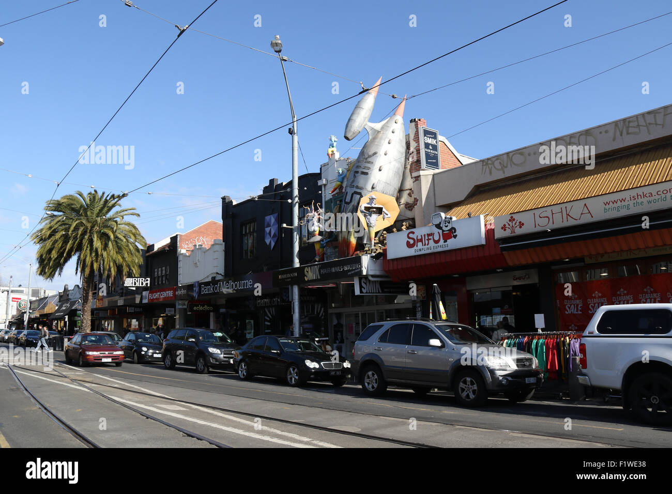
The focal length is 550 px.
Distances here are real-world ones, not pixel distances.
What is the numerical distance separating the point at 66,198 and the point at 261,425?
2746 centimetres

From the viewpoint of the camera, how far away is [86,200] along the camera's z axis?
105 feet

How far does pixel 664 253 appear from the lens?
14.6 m

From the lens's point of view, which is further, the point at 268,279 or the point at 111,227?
the point at 111,227

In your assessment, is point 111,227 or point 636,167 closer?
point 636,167

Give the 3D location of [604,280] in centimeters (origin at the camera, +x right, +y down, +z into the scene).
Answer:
(773, 98, 1584)

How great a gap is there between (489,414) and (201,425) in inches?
207

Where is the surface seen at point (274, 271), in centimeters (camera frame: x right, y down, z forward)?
(-271, 108, 2409)

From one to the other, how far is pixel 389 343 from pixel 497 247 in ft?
18.1

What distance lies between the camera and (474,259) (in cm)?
1719

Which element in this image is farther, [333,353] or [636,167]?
[333,353]

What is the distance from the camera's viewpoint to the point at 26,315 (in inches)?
2504

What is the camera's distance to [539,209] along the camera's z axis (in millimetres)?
15477

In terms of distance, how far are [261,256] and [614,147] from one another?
19.0m

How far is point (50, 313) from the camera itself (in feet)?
198

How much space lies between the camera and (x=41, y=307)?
6519 cm

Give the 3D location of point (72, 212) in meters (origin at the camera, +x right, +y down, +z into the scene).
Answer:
(-15.39, -2.04, 32.12)

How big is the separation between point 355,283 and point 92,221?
1918cm

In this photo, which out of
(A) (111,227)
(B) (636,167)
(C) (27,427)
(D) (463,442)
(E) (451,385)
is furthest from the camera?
(A) (111,227)

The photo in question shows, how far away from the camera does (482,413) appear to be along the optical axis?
10.5m

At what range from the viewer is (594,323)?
32.4 feet

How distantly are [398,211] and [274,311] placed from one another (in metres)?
10.5

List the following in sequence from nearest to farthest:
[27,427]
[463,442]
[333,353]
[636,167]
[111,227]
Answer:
[463,442] → [27,427] → [636,167] → [333,353] → [111,227]
